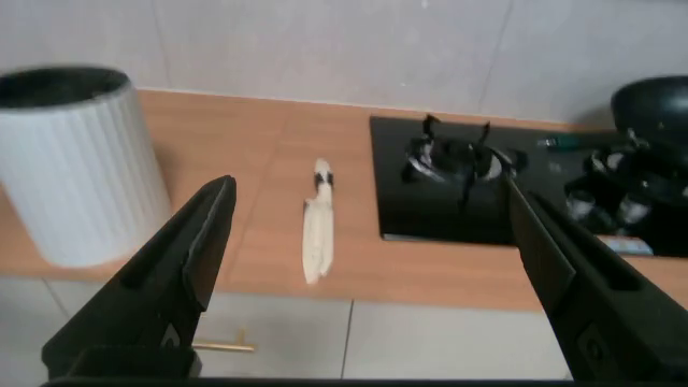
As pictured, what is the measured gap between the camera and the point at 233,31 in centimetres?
80.7

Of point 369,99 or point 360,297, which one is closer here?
point 360,297

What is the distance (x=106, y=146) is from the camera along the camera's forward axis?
1.219 ft

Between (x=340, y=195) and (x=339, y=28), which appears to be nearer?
(x=340, y=195)

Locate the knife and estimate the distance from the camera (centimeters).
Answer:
(318, 218), 51.4 centimeters

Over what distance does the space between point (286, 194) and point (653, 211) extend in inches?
24.84

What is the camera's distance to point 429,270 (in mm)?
474

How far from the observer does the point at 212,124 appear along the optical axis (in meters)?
0.75

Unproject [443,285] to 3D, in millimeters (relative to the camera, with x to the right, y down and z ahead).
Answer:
(134, 122, 459)

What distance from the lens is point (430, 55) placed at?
0.84 meters

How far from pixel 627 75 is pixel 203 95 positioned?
3.532 feet

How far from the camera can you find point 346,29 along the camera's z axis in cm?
80.4

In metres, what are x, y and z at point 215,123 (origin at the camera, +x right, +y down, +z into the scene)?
(-0.274, -0.152, 0.758)

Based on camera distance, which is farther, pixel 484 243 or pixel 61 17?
pixel 61 17

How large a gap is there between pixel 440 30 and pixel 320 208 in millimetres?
550

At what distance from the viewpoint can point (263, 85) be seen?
0.89 m

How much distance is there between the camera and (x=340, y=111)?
87.0 centimetres

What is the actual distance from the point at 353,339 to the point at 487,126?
1.926ft
